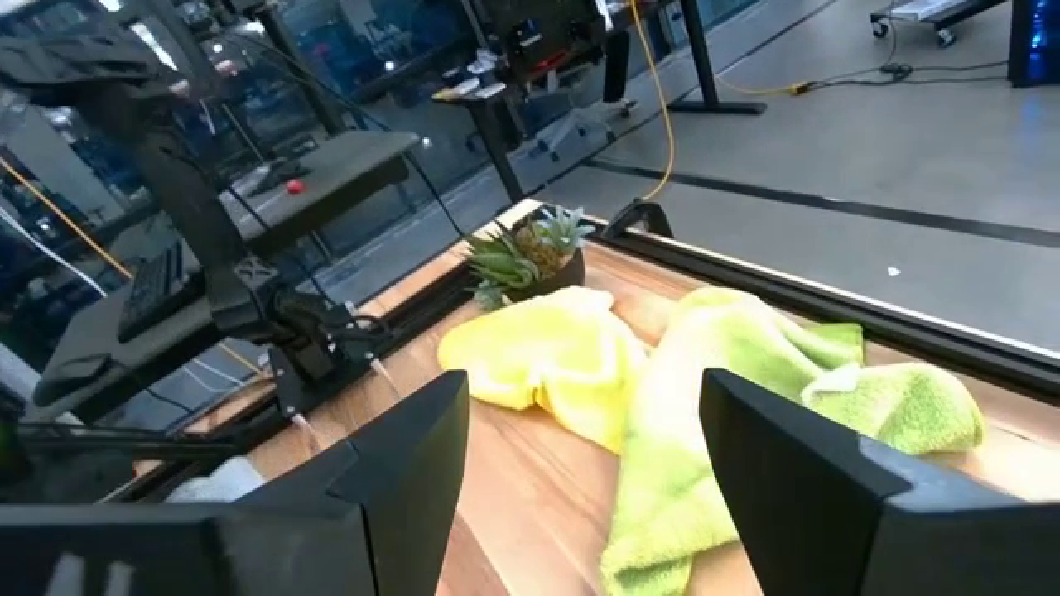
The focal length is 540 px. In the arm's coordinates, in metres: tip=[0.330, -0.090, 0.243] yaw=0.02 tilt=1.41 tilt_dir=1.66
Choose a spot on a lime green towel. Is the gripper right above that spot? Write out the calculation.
Lime green towel: at (903, 403)
Going straight down, the gripper lands: below the picture
Error right in the picture ≈ 0.134 m
Error up in the picture ≈ 0.162 m
Picture right, in the arm's axes = (cos(yaw), sin(yaw)) = (cos(0.02), sin(0.02)) = (1.000, 0.020)
Picture up, in the arm's axes = (-sin(yaw), cos(yaw)) = (-0.020, 1.000)
Move = error right × picture right + error up × picture up = 0.134 × (1.000, 0.020) + 0.162 × (-0.020, 1.000) = (0.131, 0.165) m
New position = tip + move = (0.330, -0.090) + (0.131, 0.165) = (0.461, 0.075) m
Length of the move = √(0.131² + 0.165²) = 0.211 m
Lined up (within 0.02 m)? 0.211 ≥ 0.02, so no
